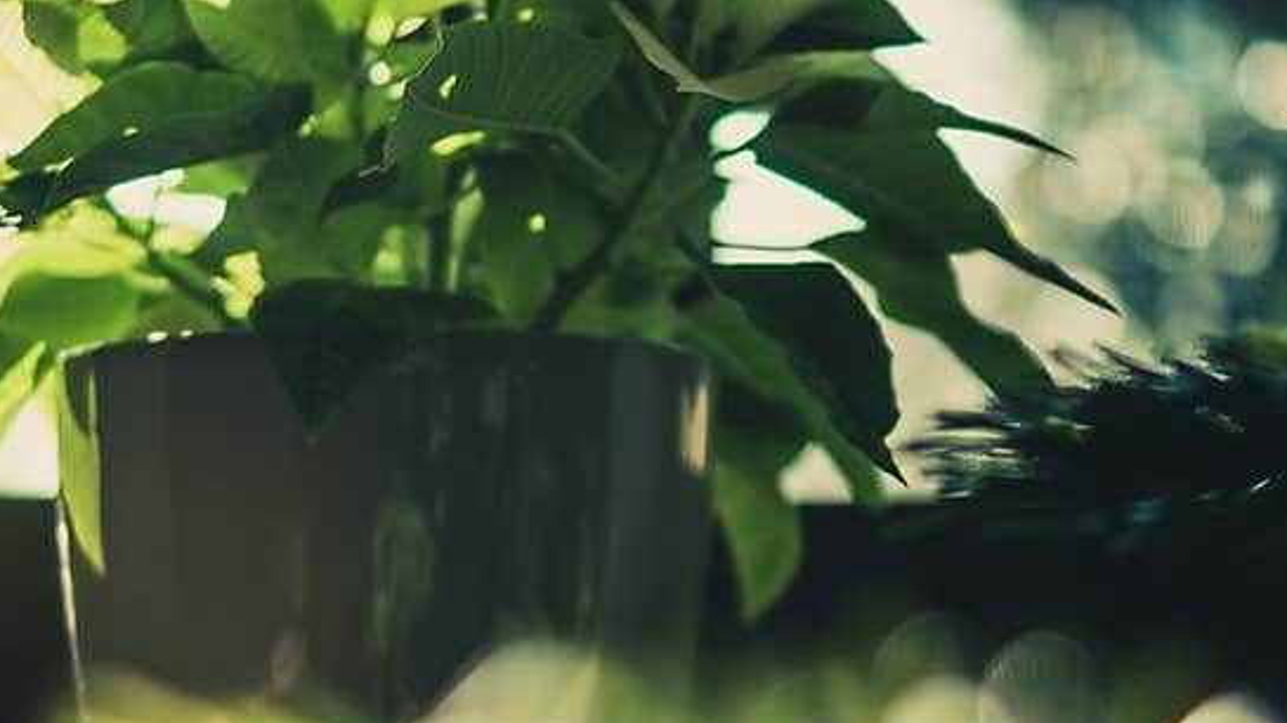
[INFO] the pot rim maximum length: 13.0 centimeters
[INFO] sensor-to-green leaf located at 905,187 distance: 72.5 centimeters
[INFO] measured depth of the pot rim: 69.1 centimeters
